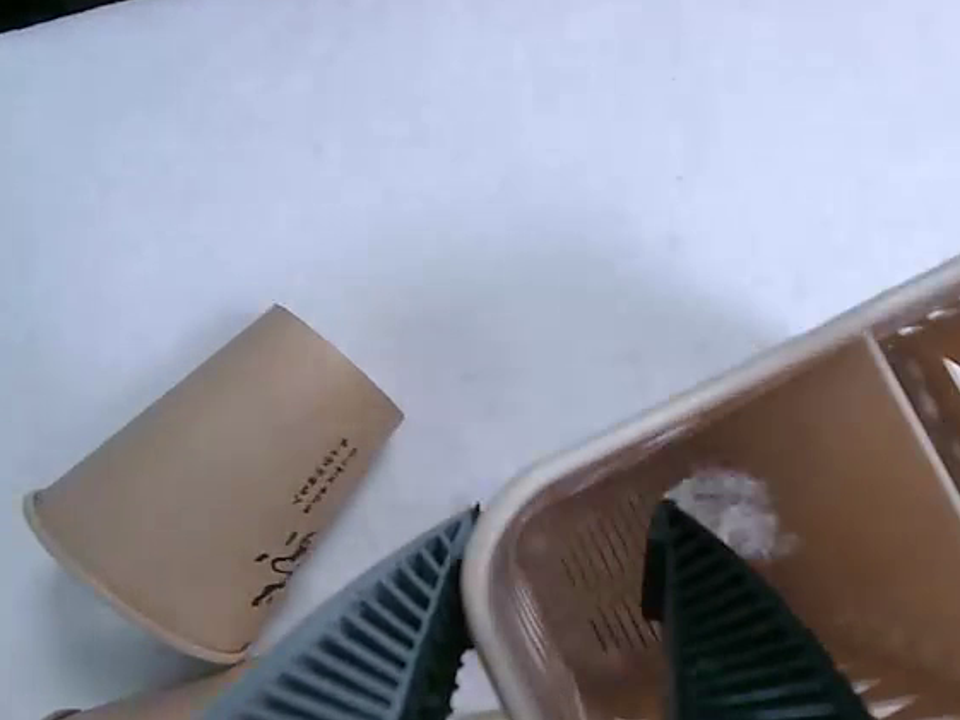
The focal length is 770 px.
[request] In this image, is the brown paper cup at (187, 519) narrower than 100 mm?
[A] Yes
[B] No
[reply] A
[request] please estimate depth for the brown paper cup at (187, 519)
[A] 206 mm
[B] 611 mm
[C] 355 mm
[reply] A
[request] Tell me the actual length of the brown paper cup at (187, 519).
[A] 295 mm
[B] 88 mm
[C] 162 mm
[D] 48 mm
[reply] B
